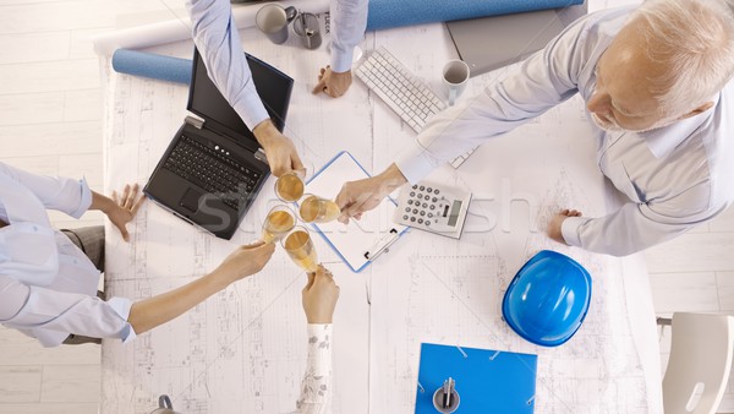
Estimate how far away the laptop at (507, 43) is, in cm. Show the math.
Endpoints: (448, 33), (586, 11)
Real span ≈ 34.5 cm
Span in pixels = √((586 - 448)² + (33 - 11)²) = 140 px
Focal length ≈ 550 px
Depth = focal length · real span / span in pixels = 550 · 34.5 / 140 = 135.5 cm
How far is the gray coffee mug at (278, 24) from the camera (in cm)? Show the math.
Endpoints: (255, 15), (296, 15)
Real span ≈ 10.1 cm
Span in pixels = 296 - 255 = 41 px
Depth = focal length · real span / span in pixels = 550 · 10.1 / 41 = 135.5 cm
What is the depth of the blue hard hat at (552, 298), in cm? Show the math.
Endpoints: (568, 256), (526, 340)
Real span ≈ 20.0 cm
Span in pixels = √((568 - 526)² + (340 - 256)²) = 94 px
Depth = focal length · real span / span in pixels = 550 · 20.0 / 94 = 117.0 cm
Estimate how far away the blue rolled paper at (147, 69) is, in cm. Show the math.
Endpoints: (111, 59), (191, 72)
Real span ≈ 20.7 cm
Span in pixels = √((191 - 111)² + (72 - 59)²) = 81 px
Depth = focal length · real span / span in pixels = 550 · 20.7 / 81 = 140.6 cm
